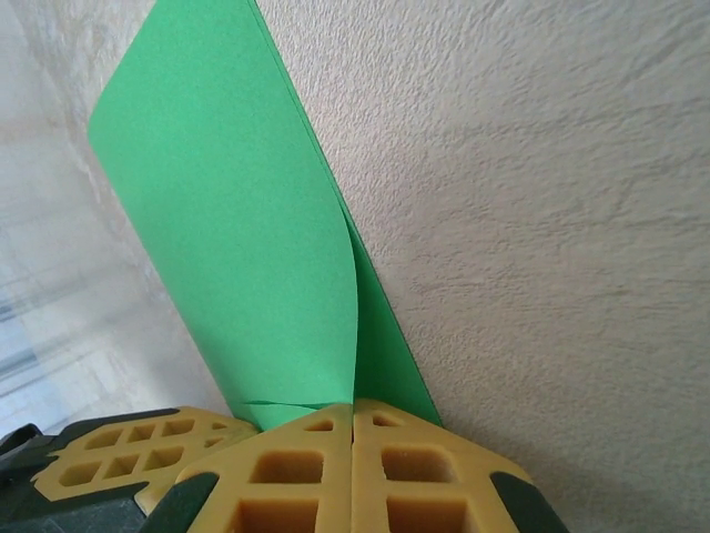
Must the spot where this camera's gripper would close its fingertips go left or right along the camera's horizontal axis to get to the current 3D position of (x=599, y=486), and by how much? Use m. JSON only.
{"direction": "right", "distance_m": 0.037}

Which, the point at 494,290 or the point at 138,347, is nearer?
the point at 494,290

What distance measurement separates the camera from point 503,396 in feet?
0.239

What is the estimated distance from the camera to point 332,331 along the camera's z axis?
0.320 feet

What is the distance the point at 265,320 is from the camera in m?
0.116

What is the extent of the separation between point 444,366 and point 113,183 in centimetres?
13.3

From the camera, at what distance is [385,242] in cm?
7.7

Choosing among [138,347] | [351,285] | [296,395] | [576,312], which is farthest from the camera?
[138,347]

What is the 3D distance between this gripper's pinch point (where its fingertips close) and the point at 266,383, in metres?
0.044

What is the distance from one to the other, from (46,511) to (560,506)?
0.123 meters

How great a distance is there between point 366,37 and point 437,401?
6.5 centimetres

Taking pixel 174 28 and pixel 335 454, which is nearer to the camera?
pixel 335 454

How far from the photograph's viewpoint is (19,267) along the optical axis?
1.233 ft

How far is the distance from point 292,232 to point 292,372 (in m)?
0.043

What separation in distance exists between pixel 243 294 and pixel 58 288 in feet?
0.800

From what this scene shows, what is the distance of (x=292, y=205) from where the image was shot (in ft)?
0.296

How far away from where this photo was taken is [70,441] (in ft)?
0.477

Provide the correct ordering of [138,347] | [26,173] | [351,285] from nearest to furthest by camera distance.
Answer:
[351,285] < [138,347] < [26,173]

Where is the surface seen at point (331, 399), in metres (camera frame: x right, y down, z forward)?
(-0.005, 0.034, 0.109)

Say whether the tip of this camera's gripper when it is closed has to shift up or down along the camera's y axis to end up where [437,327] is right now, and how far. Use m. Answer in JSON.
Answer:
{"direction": "up", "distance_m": 0.023}

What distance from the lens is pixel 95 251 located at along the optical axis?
20.0 cm

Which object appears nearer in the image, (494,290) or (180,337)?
(494,290)

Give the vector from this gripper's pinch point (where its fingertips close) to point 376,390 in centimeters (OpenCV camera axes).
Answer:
(0.5, -0.6, 0.1)

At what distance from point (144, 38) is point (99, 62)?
0.032 metres

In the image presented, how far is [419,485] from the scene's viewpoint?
60mm

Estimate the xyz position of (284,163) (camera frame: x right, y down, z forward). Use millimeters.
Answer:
(-13, -20, 87)

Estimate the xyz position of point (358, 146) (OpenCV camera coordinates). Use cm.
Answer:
(0.1, -2.0, 7.3)
